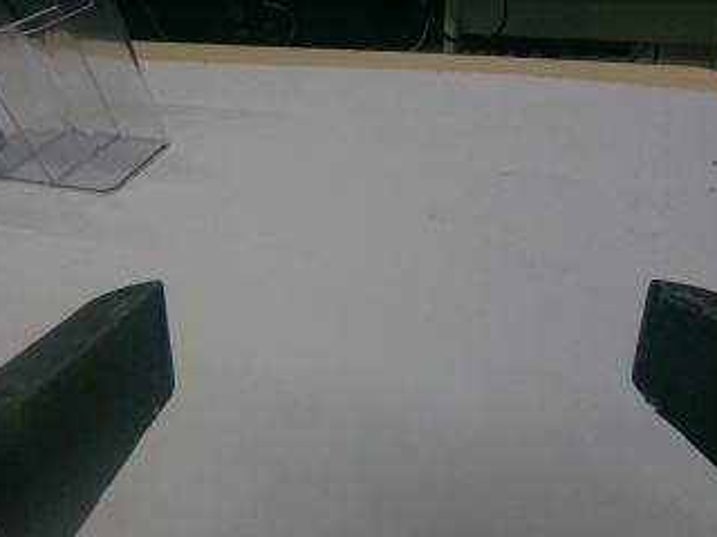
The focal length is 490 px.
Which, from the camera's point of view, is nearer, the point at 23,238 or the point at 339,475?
the point at 339,475

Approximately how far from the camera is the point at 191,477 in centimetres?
14.7

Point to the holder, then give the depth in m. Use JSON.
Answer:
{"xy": [25, 95], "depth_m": 0.233}

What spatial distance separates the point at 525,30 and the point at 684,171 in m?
1.448

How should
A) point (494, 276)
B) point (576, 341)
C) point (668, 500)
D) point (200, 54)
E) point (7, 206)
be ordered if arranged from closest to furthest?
point (668, 500)
point (576, 341)
point (494, 276)
point (7, 206)
point (200, 54)

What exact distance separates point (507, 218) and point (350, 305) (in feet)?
0.285

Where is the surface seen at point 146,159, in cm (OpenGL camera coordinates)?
(-12.8, 6.6, -29.2)

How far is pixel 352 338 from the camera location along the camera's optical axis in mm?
181

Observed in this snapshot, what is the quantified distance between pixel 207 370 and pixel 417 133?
0.185m

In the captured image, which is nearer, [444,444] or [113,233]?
[444,444]

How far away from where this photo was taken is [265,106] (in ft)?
1.091

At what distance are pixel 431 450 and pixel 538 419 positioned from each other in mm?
36

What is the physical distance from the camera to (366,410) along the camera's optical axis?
0.160 meters

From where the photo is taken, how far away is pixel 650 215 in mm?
218

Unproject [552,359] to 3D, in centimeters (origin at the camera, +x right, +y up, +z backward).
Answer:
(6.7, -3.1, -16.8)

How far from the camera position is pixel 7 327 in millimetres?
200

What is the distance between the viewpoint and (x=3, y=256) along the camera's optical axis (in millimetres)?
235

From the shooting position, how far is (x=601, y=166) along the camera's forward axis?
248 millimetres
